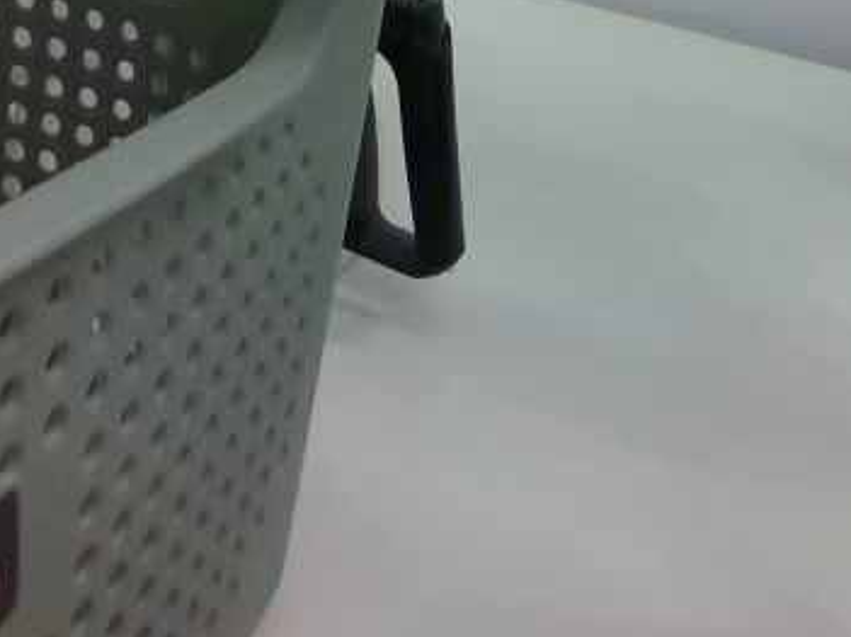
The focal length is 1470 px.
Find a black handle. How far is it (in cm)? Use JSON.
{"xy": [413, 32], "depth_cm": 44.4}
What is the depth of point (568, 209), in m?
0.591
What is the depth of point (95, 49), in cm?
36.3
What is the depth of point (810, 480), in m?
0.441
